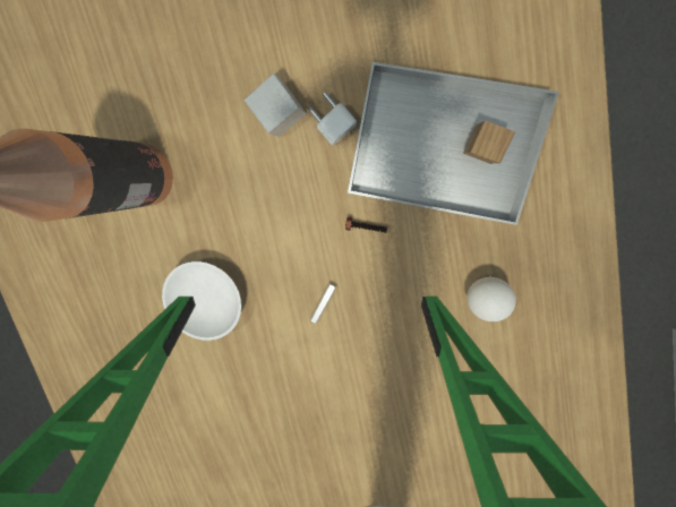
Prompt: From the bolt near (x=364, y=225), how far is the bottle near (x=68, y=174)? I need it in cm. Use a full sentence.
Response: The distance of the bolt near (x=364, y=225) from the bottle near (x=68, y=174) is about 24.2 centimetres.

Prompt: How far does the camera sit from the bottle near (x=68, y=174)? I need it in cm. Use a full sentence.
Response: Looking through the camera, the bottle near (x=68, y=174) is about 23.7 centimetres away.

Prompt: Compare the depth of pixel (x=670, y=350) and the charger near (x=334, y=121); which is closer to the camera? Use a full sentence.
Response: Looking at pixel (x=670, y=350) and the charger near (x=334, y=121), the camera sits closer to the charger near (x=334, y=121).

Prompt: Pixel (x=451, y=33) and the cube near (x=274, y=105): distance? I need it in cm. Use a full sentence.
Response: The estimated distance from the cube near (x=274, y=105) to pixel (x=451, y=33) is 17.1 centimetres.

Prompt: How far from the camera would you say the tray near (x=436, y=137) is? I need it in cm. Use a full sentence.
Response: The range from the camera to the tray near (x=436, y=137) is 31.5 centimetres.

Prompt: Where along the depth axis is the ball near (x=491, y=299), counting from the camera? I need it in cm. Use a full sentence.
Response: The image puts the ball near (x=491, y=299) at a depth of 30.8 centimetres.

